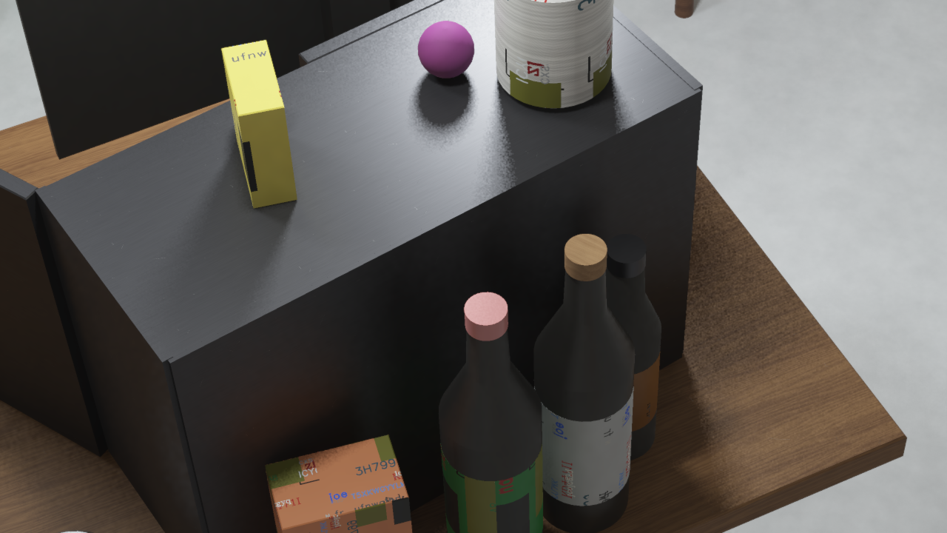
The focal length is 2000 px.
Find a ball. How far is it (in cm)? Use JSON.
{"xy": [446, 49], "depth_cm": 148.1}
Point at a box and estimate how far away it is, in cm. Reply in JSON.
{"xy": [260, 123], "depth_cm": 137.0}
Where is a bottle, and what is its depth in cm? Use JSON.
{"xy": [491, 432], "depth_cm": 143.5}
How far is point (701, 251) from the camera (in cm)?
181.3
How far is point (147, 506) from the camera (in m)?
1.643
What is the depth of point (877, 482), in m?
2.413
